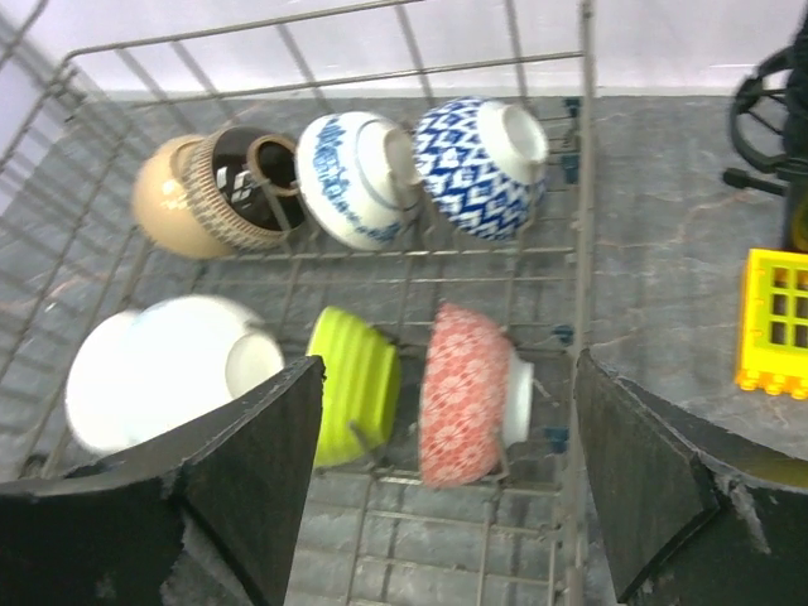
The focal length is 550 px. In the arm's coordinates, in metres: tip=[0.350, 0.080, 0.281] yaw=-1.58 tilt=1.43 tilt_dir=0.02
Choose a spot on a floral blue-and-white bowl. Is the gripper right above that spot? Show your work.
Floral blue-and-white bowl: at (481, 142)
Spot straight below the gripper: (542, 524)
Gap right in the picture ≈ -0.010 m
Gap up in the picture ≈ 0.227 m
Picture right, in the arm's axes = (cos(yaw), sin(yaw)) = (cos(-1.58), sin(-1.58)) = (-0.009, -1.000)
Picture up, in the arm's axes = (-sin(yaw), cos(yaw)) = (1.000, -0.009)
Move = gap right × picture right + gap up × picture up = -0.010 × (-0.009, -1.000) + 0.227 × (1.000, -0.009) = (0.227, 0.008) m
Goal = tip + move = (0.350, 0.080) + (0.227, 0.008) = (0.577, 0.088) m
Distance to move = √(0.227² + 0.008²) = 0.227 m
Lined up (within 0.02 m)? 0.227 ≥ 0.02, so no
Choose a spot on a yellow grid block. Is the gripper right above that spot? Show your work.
Yellow grid block: at (797, 306)
Spot straight below the gripper: (542, 524)
Gap right in the picture ≈ 0.189 m
Gap up in the picture ≈ 0.128 m
Picture right, in the arm's axes = (cos(yaw), sin(yaw)) = (cos(-1.58), sin(-1.58)) = (-0.009, -1.000)
Picture up, in the arm's axes = (-sin(yaw), cos(yaw)) = (1.000, -0.009)
Move = gap right × picture right + gap up × picture up = 0.189 × (-0.009, -1.000) + 0.128 × (1.000, -0.009) = (0.126, -0.190) m
Goal = tip + move = (0.350, 0.080) + (0.126, -0.190) = (0.476, -0.110) m
Distance to move = √(0.126² + (-0.190)²) = 0.228 m
Lined up (within 0.02 m)? 0.228 ≥ 0.02, so no
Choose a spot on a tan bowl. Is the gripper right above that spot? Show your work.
Tan bowl: at (164, 217)
Spot straight below the gripper: (542, 524)
Gap right in the picture ≈ -0.295 m
Gap up in the picture ≈ 0.242 m
Picture right, in the arm's axes = (cos(yaw), sin(yaw)) = (cos(-1.58), sin(-1.58)) = (-0.009, -1.000)
Picture up, in the arm's axes = (-sin(yaw), cos(yaw)) = (1.000, -0.009)
Move = gap right × picture right + gap up × picture up = -0.295 × (-0.009, -1.000) + 0.242 × (1.000, -0.009) = (0.245, 0.293) m
Goal = tip + move = (0.350, 0.080) + (0.245, 0.293) = (0.595, 0.373) m
Distance to move = √(0.245² + 0.293²) = 0.382 m
Lined up (within 0.02 m)? 0.382 ≥ 0.02, so no
